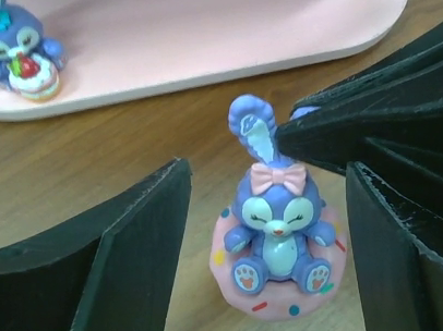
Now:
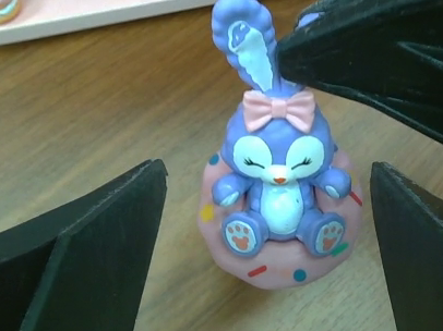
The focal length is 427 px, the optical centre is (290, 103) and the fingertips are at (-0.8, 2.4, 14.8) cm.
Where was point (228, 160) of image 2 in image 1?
[237, 215]
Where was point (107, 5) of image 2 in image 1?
[132, 84]
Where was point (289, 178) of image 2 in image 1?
[286, 230]
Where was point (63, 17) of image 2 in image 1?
[96, 95]
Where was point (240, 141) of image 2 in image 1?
[247, 201]
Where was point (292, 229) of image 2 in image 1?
[288, 271]
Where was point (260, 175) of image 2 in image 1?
[262, 228]
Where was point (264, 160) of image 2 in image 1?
[266, 216]
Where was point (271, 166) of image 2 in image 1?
[272, 221]
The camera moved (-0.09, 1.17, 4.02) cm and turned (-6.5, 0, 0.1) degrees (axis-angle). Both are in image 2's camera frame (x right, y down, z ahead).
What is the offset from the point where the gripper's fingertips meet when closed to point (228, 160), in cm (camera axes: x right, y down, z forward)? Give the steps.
Same point in image 1: (237, 215)
Lens distortion: too large to triangulate
Depth by eye ≈ 13.8 cm
Right of the camera = (x − centre x) × depth ÷ focal length = (228 − 290) × 13.8 ÷ 427 = -2.0 cm
Down from the camera = (y − centre y) × depth ÷ focal length = (160 − 103) × 13.8 ÷ 427 = 1.8 cm
Offset = (right, down, depth) − fingertips = (-2.0, 1.8, 13.8) − (-0.8, 2.4, 14.8) = (-1.2, -0.6, -1.0) cm
Would closing now pinch that exact spot? maybe
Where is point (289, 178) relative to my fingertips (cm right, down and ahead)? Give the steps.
Same point in image 1: (286, 230)
Lens distortion: too large to triangulate
Depth by eye ≈ 13.2 cm
Right of the camera = (x − centre x) × depth ÷ focal length = (289 − 290) × 13.2 ÷ 427 = 0.0 cm
Down from the camera = (y − centre y) × depth ÷ focal length = (178 − 103) × 13.2 ÷ 427 = 2.3 cm
Offset = (right, down, depth) − fingertips = (0.0, 2.3, 13.2) − (-0.8, 2.4, 14.8) = (0.8, -0.1, -1.6) cm
Would closing now pinch that exact spot? maybe
